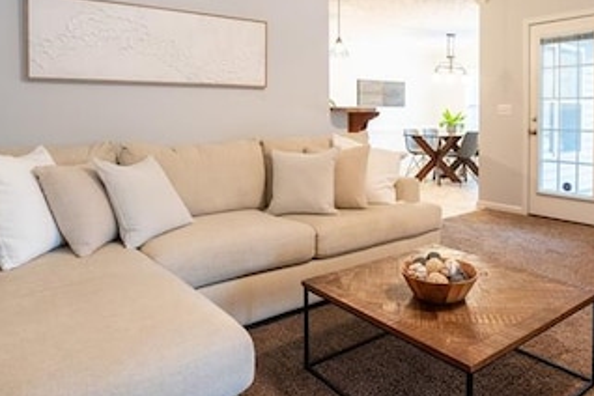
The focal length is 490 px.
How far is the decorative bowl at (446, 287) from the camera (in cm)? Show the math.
Opposite edges: (403, 278), (477, 277)
Actual size ≈ 24.6 cm
Apparent size = sqrt((477 - 403)^2 + (278 - 277)^2) = 74 px
Distance = focal length * actual size / apparent size = 490 * 24.6 / 74 = 162.9 cm
